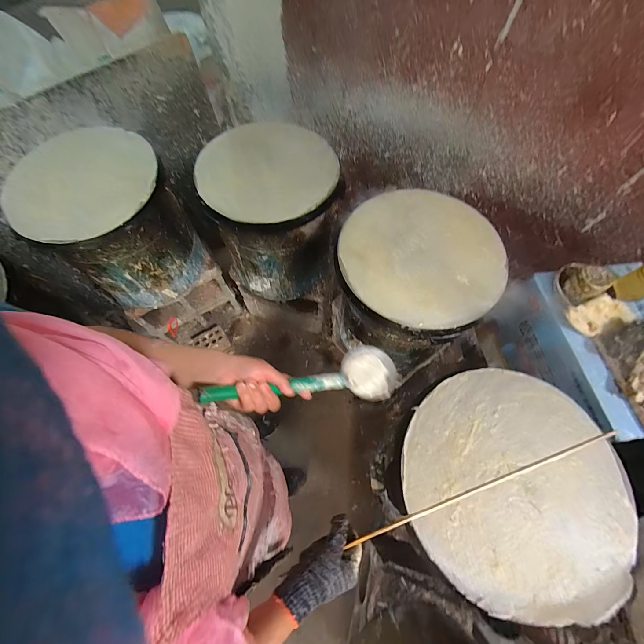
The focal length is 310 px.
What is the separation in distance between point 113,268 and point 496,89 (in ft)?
3.804

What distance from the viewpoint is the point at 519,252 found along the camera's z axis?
3.971ft

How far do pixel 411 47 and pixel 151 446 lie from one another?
3.549ft

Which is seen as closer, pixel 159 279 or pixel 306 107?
pixel 159 279

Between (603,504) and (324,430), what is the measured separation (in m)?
0.906

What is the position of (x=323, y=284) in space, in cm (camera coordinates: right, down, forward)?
(0.7, -14.1, 116.2)

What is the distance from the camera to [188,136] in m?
1.258

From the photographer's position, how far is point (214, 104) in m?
1.356

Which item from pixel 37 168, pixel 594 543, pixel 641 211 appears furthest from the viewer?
pixel 641 211

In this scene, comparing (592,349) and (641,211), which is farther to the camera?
(641,211)

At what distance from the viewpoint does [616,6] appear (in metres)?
0.613

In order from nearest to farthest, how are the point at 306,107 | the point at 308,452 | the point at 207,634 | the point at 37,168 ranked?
the point at 207,634 < the point at 37,168 < the point at 306,107 < the point at 308,452

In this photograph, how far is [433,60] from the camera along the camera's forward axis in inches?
32.55

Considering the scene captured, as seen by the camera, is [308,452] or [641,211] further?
[308,452]

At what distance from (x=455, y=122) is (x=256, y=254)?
710 millimetres

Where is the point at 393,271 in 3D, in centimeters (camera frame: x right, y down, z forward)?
(16.0, -11.4, 69.7)

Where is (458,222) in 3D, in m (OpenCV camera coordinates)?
(0.334, -0.243, 0.761)

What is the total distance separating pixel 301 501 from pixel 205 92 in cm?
161.7

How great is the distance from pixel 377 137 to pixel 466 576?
3.958ft

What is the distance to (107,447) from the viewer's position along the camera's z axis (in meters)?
0.197

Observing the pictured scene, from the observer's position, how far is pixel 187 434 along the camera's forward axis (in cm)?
31.6

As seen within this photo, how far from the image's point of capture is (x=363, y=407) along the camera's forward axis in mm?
1394

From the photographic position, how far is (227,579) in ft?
1.001
